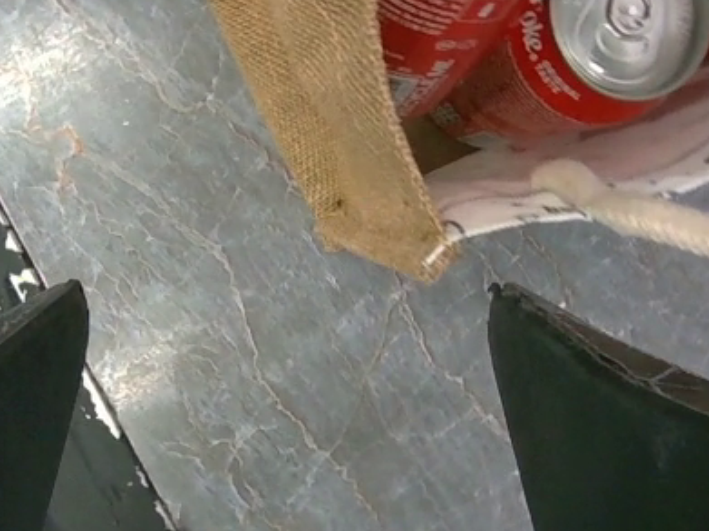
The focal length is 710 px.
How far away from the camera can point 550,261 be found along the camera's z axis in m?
0.341

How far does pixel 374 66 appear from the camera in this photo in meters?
0.166

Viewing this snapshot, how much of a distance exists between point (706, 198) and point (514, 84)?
0.568ft

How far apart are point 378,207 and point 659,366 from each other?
0.122 m

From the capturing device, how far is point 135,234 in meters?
0.302

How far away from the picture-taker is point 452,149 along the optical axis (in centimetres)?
32.3

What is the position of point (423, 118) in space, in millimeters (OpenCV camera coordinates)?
(30, -66, 320)

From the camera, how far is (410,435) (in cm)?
33.4

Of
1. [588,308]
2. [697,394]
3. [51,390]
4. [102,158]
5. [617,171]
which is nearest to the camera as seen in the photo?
[697,394]

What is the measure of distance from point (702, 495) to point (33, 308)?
0.334 feet

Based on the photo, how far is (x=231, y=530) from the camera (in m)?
0.321

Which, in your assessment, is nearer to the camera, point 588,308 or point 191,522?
point 191,522

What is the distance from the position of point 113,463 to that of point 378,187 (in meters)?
0.187

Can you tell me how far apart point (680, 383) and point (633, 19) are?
153 millimetres

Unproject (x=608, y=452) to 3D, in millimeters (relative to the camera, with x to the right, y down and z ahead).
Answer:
(34, 25, 99)

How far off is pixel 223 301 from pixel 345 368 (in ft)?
0.207

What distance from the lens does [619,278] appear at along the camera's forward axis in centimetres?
34.8

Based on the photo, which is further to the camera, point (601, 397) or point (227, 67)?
point (227, 67)

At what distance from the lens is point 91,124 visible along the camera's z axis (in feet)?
0.966

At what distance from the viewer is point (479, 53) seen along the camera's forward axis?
0.198m

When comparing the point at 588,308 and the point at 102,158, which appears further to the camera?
the point at 588,308

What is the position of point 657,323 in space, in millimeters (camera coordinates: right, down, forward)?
(144, 27, 354)

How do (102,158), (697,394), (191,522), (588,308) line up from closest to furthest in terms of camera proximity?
(697,394) → (102,158) → (191,522) → (588,308)
